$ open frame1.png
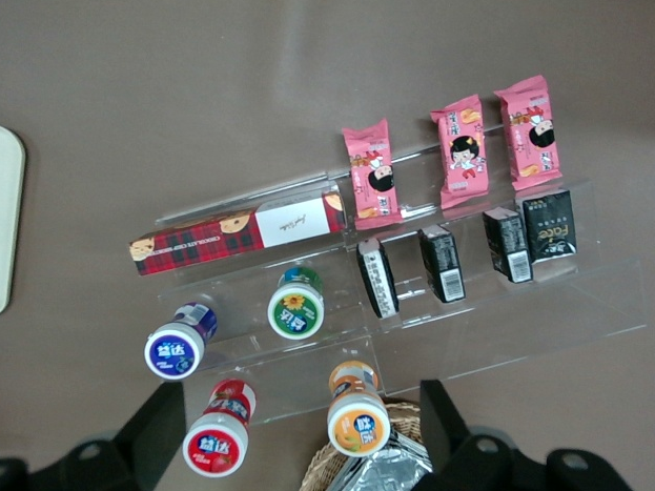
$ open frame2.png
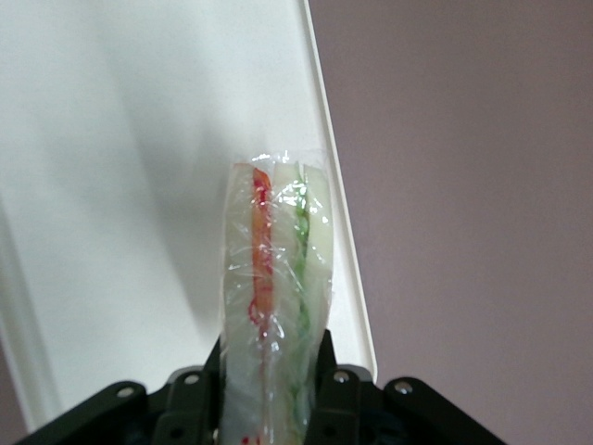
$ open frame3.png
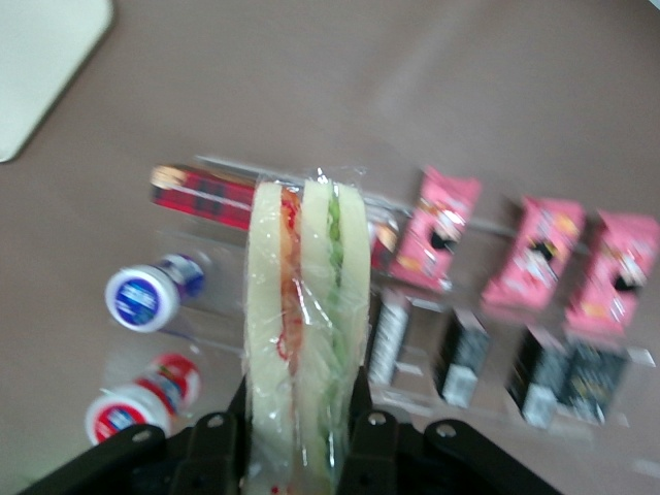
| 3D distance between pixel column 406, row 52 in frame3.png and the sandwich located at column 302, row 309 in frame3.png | 403 mm |
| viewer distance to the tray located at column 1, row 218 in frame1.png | 542 mm |
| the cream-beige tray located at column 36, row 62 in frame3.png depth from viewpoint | 482 mm |
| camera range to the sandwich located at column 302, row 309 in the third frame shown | 134 mm |
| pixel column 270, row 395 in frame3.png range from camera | 124 mm |
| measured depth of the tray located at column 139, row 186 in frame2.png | 266 mm |
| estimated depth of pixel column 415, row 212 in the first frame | 535 mm |
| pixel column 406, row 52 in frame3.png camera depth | 443 mm |
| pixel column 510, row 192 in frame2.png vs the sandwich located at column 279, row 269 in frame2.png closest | the sandwich located at column 279, row 269 in frame2.png |
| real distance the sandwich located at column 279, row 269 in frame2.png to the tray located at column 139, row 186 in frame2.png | 172 mm |
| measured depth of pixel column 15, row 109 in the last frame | 494 mm |
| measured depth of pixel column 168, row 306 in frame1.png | 548 mm |
